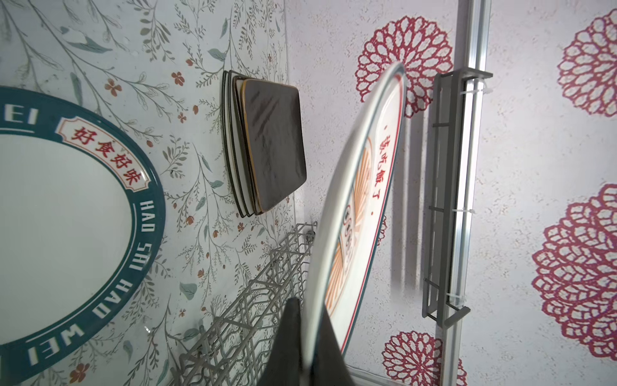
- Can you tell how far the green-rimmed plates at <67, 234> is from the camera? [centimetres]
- The green-rimmed plates at <67, 234> sits about 17.4 cm away.
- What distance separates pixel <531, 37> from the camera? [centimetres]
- Approximately 41.9 cm.
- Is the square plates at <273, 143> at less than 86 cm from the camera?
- yes
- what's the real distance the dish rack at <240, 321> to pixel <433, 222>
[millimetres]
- Close to 421 mm.
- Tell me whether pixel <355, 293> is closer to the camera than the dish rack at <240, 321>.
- yes
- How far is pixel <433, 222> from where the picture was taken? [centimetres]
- 44.5 cm from the camera.
